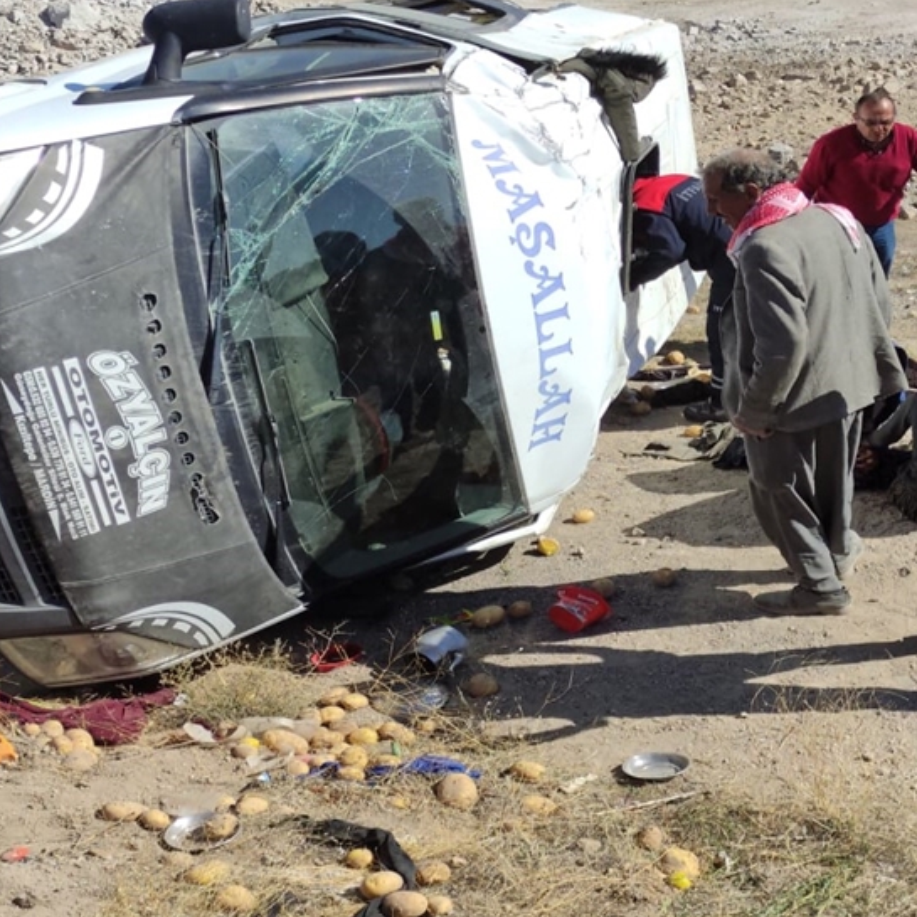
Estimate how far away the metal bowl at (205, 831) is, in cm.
480.9
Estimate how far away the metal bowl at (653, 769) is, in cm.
528.1
